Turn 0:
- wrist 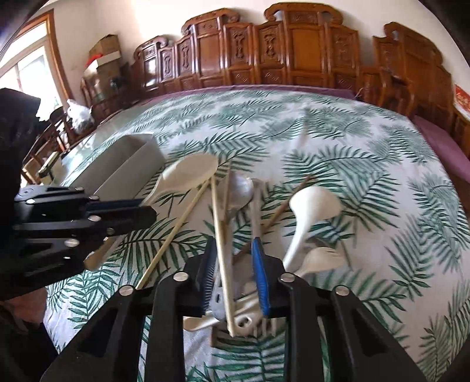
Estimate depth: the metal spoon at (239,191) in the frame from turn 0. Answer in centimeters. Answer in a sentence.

The photo places the metal spoon at (239,191) in the frame from turn 0 at a depth of 20.0 cm.

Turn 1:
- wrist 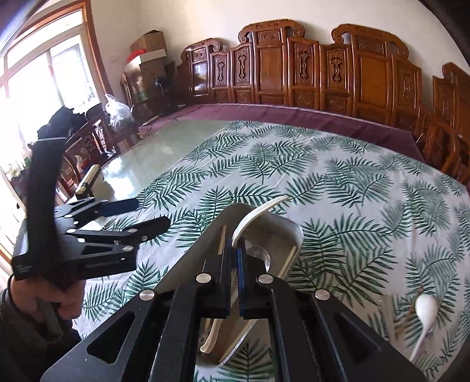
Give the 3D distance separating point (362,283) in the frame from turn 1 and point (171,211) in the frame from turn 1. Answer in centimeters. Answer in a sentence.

The segment joining point (362,283) in the frame from turn 1 and point (171,211) in the frame from turn 1 has a length of 36.7 cm.

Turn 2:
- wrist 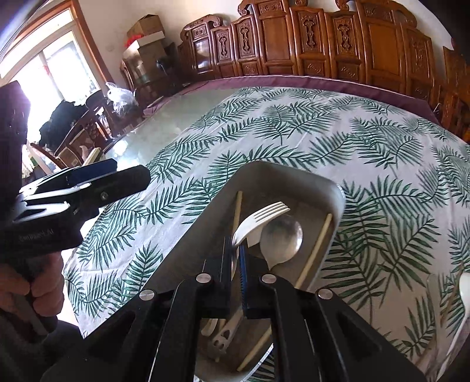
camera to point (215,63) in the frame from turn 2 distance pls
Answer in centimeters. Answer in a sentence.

Looking through the camera, point (215,63) in the frame from turn 2 is about 120.4 cm away.

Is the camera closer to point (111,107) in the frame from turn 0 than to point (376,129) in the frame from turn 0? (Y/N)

N.

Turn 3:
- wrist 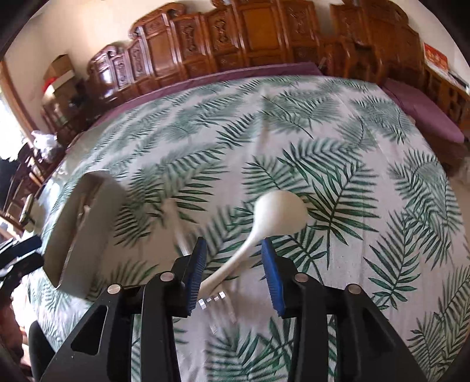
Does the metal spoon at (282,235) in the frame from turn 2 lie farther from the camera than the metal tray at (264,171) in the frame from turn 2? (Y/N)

N.

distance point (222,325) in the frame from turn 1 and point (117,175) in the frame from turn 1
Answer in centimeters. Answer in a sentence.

The actual distance between point (222,325) in the frame from turn 1 and point (117,175) in the frame from turn 1 is close to 58.4 cm.

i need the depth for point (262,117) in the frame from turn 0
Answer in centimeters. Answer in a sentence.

Point (262,117) in the frame from turn 0 sits 35.4 cm from the camera.

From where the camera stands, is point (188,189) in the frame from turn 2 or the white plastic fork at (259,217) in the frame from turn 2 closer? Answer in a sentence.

For point (188,189) in the frame from turn 2 versus the white plastic fork at (259,217) in the frame from turn 2, closer to the camera is the white plastic fork at (259,217) in the frame from turn 2.

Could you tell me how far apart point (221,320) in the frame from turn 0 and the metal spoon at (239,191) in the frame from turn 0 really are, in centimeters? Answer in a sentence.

The estimated distance from the metal spoon at (239,191) in the frame from turn 0 to point (221,320) in the frame from turn 0 is 13.3 cm.

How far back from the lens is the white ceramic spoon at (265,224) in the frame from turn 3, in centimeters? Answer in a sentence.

Along the camera's viewing axis, the white ceramic spoon at (265,224) in the frame from turn 3 is 16.1 cm out.

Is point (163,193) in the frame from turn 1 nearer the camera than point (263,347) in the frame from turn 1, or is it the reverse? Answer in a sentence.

Out of point (163,193) in the frame from turn 1 and point (263,347) in the frame from turn 1, closest to the camera is point (263,347) in the frame from turn 1.

